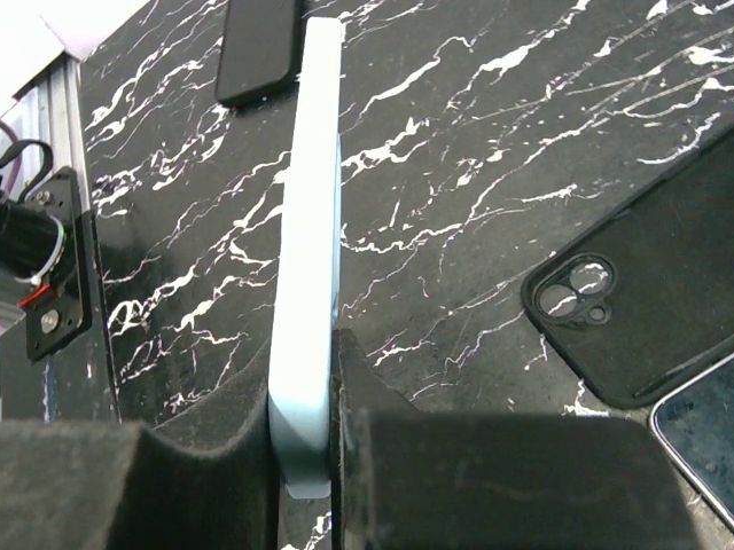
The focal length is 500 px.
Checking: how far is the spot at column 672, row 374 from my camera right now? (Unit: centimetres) Estimated at 21.4 cm.
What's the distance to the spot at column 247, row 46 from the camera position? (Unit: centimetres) Roughly 41.3 cm.
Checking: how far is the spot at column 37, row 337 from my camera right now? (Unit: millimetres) Close to 405 mm.
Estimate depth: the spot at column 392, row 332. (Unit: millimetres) Around 276 mm.
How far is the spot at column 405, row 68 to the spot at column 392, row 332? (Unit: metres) 0.187 m or so.
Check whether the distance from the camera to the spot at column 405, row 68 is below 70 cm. Yes.
